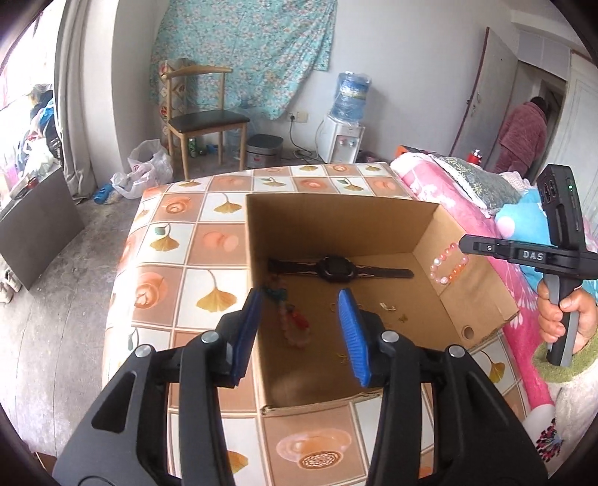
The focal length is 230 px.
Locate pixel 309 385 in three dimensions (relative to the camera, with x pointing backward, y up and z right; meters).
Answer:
(-0.215, -0.161, 0.010)

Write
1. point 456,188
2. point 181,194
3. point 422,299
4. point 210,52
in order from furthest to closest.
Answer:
point 210,52, point 456,188, point 181,194, point 422,299

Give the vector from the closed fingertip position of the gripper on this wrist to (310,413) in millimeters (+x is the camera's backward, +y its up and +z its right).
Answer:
(-61, -150, 11)

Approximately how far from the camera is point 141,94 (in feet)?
3.649

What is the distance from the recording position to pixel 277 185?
1.696 feet

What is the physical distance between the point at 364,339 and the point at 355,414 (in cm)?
19.7

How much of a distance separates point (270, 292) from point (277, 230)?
8.4 cm

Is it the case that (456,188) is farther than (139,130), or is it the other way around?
(139,130)

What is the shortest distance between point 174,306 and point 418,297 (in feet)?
1.172

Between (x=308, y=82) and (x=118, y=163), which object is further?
(x=308, y=82)

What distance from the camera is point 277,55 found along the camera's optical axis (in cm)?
134.4

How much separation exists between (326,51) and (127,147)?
1.603m

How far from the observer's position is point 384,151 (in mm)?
2066

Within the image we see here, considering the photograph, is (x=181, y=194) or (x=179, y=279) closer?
(x=179, y=279)

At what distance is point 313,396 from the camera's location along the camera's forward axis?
8.12 inches

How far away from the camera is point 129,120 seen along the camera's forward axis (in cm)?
106.6

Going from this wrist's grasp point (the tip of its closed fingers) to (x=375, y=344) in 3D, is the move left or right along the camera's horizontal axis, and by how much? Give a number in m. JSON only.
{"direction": "right", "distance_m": 0.028}

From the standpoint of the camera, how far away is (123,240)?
89.4 centimetres

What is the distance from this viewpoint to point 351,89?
4.700 ft

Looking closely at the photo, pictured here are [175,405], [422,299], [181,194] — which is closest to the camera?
[175,405]

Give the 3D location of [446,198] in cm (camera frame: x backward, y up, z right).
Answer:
(-55.1, 11.3, 41.5)

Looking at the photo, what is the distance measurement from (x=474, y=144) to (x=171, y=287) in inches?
122.97

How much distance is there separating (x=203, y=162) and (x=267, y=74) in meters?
0.844

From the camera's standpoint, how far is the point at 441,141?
2.013m

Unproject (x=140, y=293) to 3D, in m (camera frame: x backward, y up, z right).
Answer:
(-0.257, -0.076, -0.222)

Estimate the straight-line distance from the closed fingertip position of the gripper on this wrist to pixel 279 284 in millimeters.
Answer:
186

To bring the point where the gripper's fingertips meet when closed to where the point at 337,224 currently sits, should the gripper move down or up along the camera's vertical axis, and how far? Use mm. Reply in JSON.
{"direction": "up", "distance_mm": 55}
